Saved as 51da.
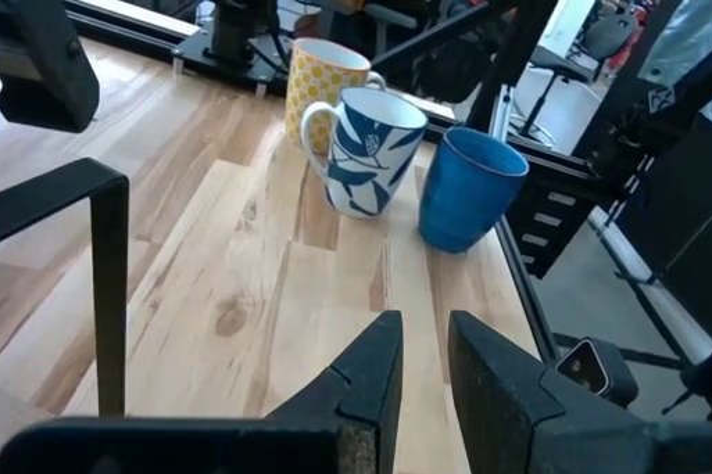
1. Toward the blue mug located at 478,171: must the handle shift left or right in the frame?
right
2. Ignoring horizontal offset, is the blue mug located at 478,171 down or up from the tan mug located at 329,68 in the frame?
down
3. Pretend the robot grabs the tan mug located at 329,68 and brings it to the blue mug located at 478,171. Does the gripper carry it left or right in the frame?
right
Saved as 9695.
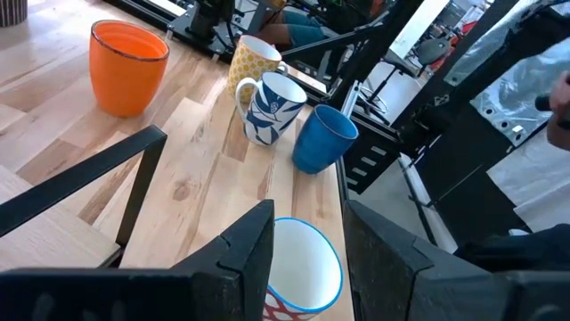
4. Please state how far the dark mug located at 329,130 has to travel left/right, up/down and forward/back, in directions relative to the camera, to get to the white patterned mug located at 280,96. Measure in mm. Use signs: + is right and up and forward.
-78, 52, -6
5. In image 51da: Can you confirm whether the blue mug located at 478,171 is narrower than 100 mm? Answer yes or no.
Yes
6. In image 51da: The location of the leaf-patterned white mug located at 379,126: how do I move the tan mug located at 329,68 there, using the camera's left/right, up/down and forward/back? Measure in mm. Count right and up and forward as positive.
54, -83, -78
